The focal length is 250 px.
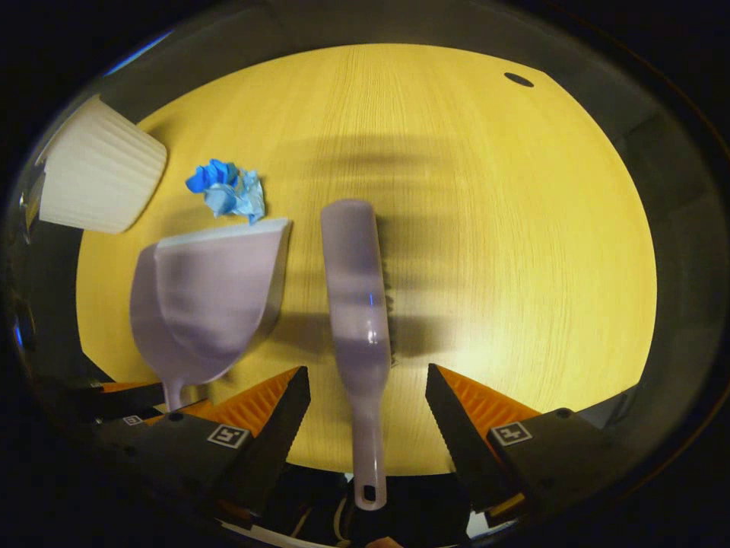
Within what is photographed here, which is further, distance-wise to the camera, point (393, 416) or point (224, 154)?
point (224, 154)

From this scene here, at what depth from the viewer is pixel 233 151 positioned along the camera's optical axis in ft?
0.77

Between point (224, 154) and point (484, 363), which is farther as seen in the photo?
point (224, 154)

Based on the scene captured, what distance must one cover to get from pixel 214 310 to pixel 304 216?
13.7cm

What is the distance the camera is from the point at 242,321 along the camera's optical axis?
20.0 cm

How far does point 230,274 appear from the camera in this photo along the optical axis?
208 mm

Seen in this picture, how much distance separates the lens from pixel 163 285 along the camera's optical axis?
22.0cm

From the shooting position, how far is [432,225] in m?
0.19

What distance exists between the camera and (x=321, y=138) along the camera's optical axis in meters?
0.22

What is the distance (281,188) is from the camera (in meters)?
0.22

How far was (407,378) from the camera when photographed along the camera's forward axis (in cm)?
17.6

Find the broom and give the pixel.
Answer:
(356, 304)

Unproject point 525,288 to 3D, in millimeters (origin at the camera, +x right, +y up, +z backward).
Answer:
(136, -12, -173)

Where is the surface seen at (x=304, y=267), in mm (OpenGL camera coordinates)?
(-51, 6, -202)

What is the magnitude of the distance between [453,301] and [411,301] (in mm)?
34

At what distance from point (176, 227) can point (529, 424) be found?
37.3cm

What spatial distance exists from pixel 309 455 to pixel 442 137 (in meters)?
0.39
